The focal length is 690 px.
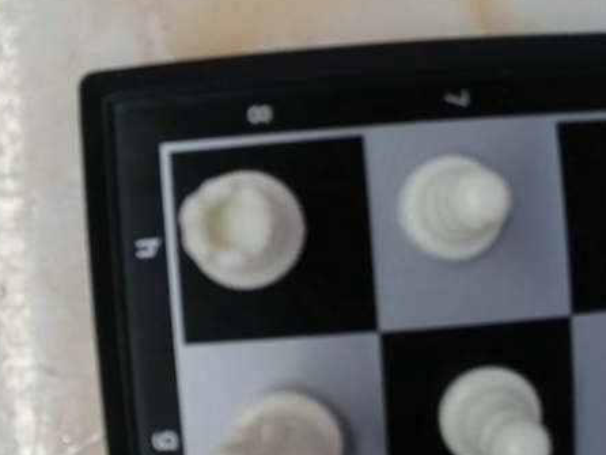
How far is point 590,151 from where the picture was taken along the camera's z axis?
0.109 metres

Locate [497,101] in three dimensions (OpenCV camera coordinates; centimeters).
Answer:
(3.2, -2.1, 11.0)

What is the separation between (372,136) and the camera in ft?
0.361

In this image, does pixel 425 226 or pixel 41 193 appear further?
pixel 41 193

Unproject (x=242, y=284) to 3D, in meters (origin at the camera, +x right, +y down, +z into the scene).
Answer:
(-0.009, 0.009, 0.105)

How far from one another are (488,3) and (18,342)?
111 millimetres

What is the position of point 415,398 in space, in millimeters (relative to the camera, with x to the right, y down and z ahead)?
(18, 27, 109)

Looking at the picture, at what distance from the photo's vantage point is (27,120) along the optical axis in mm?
128

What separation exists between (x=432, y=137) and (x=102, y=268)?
58 millimetres

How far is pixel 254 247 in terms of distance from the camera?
0.083m

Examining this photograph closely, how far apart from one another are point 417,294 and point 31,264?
7.3 cm

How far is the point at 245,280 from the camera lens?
10.5cm

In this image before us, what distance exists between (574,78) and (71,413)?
0.358ft

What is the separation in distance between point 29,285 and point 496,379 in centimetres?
8.7

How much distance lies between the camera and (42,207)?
0.418ft

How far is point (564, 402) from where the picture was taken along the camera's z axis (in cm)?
10.8

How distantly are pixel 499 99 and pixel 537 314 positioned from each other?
0.115 feet

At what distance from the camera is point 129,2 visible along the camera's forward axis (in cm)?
12.8

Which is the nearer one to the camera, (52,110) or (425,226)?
(425,226)

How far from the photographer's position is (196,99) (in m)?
0.111
